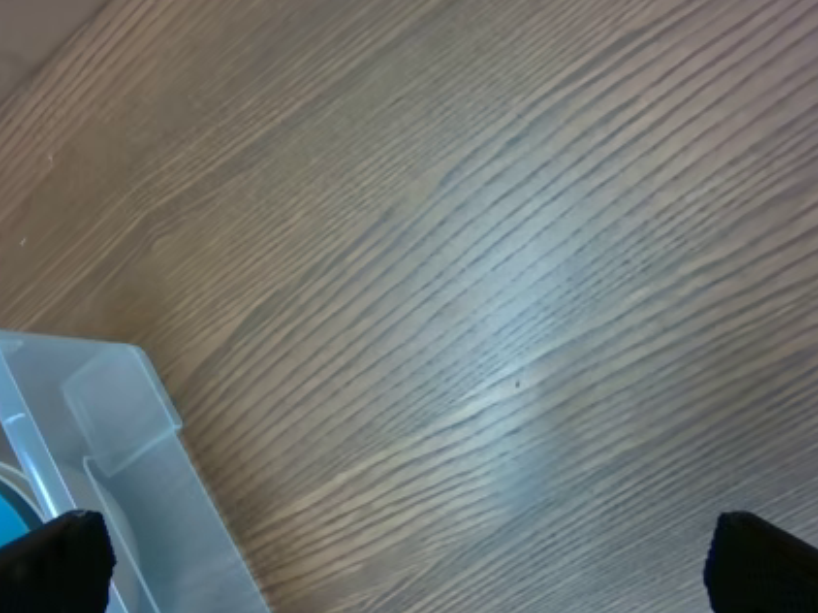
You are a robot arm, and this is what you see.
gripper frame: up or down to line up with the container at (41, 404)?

down

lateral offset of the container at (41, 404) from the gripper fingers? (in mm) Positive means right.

-188

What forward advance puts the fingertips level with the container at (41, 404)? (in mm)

205

